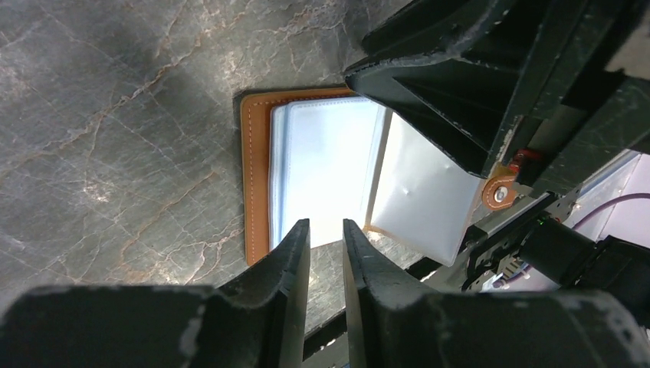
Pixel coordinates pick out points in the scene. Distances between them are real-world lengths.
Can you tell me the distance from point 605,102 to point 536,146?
0.042 metres

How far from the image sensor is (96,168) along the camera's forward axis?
0.133 metres

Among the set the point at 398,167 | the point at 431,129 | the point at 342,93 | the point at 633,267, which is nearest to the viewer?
the point at 431,129

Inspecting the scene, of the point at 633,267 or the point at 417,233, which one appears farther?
the point at 633,267

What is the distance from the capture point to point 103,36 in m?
0.114

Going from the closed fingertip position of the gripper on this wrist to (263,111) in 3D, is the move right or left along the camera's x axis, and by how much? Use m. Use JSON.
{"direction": "left", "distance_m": 0.030}

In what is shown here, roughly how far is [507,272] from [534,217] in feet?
0.273

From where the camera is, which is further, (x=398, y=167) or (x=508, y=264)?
(x=508, y=264)

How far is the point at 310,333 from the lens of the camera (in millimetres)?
283

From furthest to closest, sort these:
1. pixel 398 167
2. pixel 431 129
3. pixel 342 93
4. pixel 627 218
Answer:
pixel 627 218
pixel 398 167
pixel 342 93
pixel 431 129

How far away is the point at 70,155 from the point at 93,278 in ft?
0.208

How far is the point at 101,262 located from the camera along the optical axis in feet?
0.502

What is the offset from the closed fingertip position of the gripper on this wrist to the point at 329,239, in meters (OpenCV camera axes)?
(0.002, 0.018, 0.074)

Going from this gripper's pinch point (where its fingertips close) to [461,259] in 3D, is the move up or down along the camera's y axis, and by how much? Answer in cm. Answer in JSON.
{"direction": "down", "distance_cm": 6.2}

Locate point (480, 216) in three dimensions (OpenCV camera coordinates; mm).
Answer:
(155, 32, 341)

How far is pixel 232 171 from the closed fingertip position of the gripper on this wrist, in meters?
0.056

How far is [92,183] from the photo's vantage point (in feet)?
0.442

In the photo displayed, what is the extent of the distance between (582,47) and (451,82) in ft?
0.180

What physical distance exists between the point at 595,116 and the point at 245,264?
0.180m

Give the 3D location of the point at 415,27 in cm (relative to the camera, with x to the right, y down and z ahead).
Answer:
(3.5, -6.5, 13.5)

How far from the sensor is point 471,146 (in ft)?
0.445

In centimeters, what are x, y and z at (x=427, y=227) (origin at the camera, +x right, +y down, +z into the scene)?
(5.8, 2.5, 20.1)

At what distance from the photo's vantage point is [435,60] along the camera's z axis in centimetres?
9.8

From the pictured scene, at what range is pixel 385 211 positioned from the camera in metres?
0.220

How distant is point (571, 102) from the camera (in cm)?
8.7

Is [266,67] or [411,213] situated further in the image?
[411,213]

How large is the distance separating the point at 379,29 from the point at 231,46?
6.6cm
